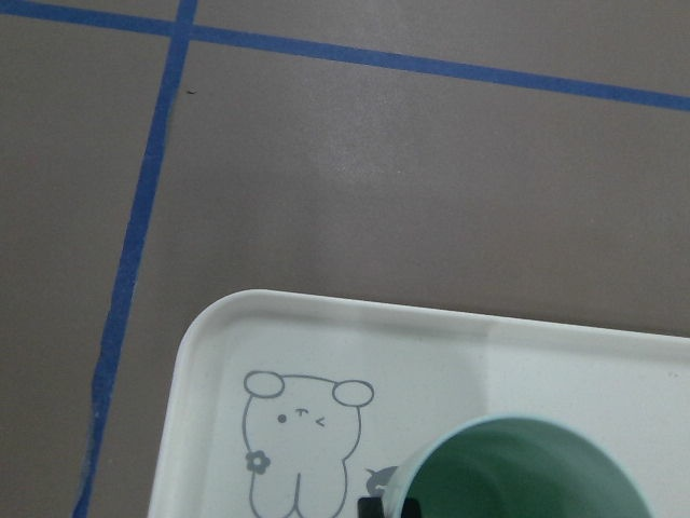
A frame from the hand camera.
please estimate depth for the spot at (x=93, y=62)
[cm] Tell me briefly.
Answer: 26.9 cm or so.
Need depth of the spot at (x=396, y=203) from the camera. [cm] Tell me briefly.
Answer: Close to 26.6 cm.
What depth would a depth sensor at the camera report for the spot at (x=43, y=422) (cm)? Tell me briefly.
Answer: About 22.0 cm from the camera.
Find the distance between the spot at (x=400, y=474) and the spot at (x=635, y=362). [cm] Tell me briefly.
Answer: Just about 14.9 cm.
